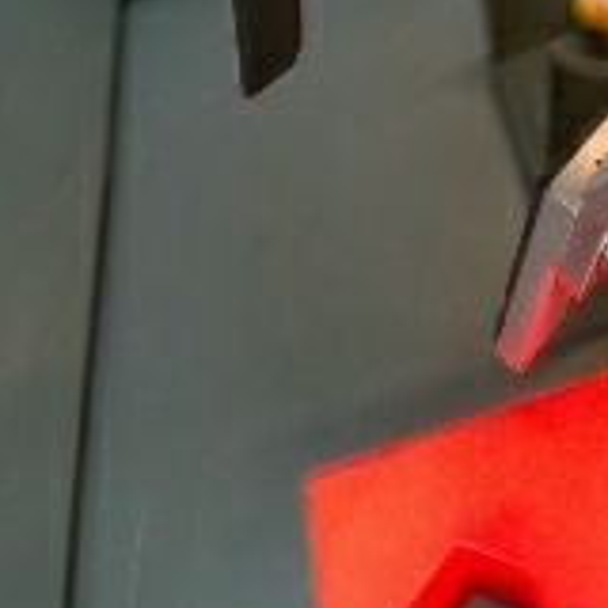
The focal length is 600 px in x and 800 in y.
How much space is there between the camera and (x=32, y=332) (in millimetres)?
270

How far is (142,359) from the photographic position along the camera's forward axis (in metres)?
0.279

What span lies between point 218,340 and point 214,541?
0.068 metres

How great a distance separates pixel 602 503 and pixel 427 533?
4.5cm

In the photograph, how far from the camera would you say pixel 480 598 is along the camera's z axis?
19.1cm

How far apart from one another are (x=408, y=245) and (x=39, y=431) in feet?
0.546

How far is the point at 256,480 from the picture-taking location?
0.237 meters

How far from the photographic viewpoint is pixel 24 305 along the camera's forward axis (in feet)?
0.897

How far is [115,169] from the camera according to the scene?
0.336m

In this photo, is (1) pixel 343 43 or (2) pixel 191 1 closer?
(1) pixel 343 43

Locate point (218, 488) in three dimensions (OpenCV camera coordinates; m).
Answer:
(-0.034, 0.055, 0.241)

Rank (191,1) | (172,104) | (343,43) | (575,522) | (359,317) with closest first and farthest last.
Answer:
(575,522) → (359,317) → (343,43) → (172,104) → (191,1)

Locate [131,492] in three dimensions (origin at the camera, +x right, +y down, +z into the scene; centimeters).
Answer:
(-7.2, 5.9, 25.3)

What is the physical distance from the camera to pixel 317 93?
0.309 m

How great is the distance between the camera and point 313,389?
244 millimetres

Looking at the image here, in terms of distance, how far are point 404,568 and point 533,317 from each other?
0.066m

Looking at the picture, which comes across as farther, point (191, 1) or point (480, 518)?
point (191, 1)

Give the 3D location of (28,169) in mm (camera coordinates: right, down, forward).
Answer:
(-136, -50, 302)

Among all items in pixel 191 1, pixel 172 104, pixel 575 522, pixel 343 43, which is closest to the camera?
pixel 575 522

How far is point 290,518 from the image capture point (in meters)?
0.226

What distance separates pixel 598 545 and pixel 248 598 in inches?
4.95

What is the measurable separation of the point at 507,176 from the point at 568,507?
133mm

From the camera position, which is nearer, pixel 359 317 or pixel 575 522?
pixel 575 522
